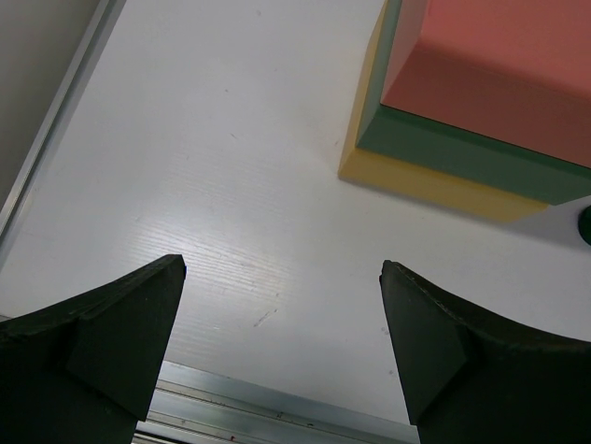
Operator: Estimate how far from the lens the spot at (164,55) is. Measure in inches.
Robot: About 16.6 inches
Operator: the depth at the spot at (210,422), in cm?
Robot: About 34.6 centimetres
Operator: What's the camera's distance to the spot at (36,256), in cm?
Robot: About 36.1 centimetres
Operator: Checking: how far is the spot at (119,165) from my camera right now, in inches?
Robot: About 15.3 inches
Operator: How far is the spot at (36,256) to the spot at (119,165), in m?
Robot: About 0.121 metres
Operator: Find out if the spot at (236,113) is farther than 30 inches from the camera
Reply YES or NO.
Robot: NO
